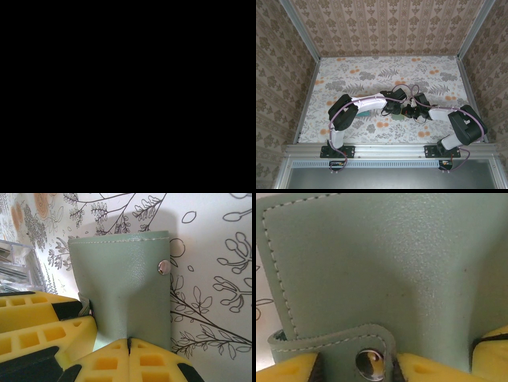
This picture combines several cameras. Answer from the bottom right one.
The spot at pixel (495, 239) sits 9.6 centimeters from the camera.
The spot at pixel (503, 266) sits 10.2 centimeters from the camera.
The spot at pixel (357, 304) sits 8.9 centimeters from the camera.
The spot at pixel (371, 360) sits 9.3 centimeters from the camera.
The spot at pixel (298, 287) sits 8.6 centimeters from the camera.
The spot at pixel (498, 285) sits 10.4 centimeters from the camera.
